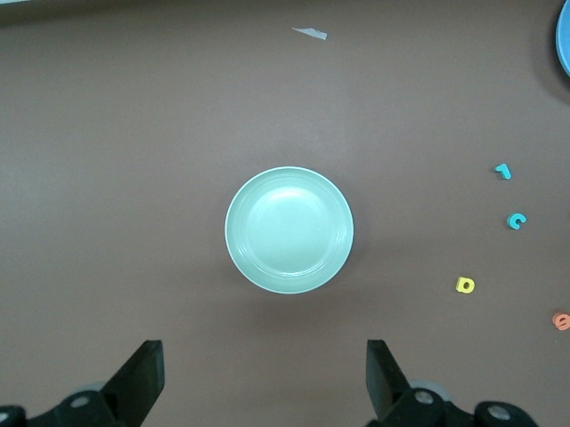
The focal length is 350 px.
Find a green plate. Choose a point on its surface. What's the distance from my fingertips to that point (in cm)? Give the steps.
Where the fingertips would meet: at (266, 347), depth ≈ 16.4 cm
Green plate: at (289, 229), depth ≈ 54.5 cm
Ahead = object depth − fingertip depth = 54.5 − 16.4 = 38.1 cm
Right of the fingertips ≈ 1.4 cm
Down from the fingertips ≈ -4.4 cm
Total distance = √(ahead² + right² + down²) = √(38.1² + 1.4² + (-4.4)²) = 38.4 cm
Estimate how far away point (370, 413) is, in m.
0.575
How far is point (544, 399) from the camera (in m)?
0.564
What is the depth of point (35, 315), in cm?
58.1
